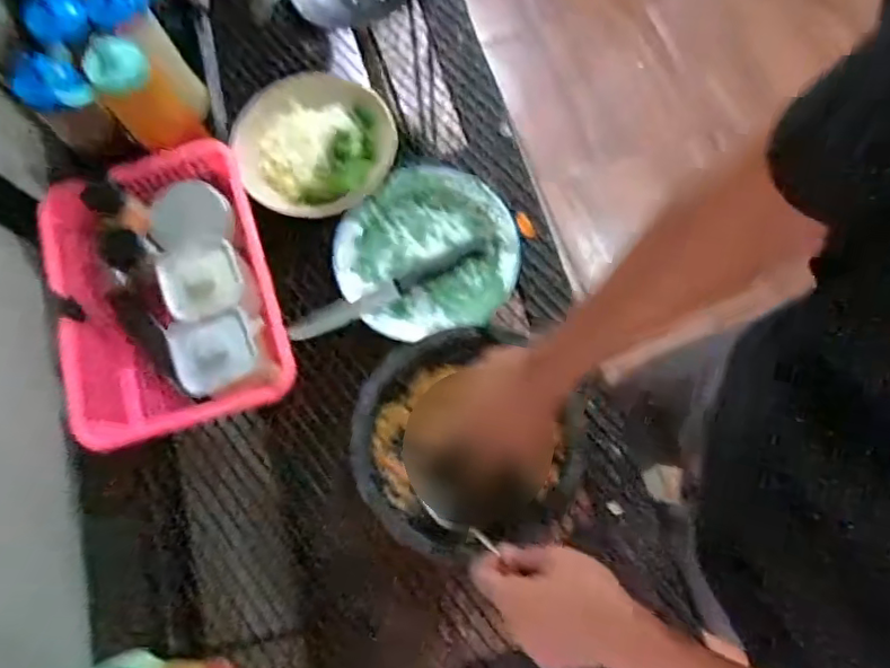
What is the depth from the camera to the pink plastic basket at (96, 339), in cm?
70.8
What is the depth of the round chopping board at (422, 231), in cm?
75.5
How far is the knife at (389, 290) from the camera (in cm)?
74.6
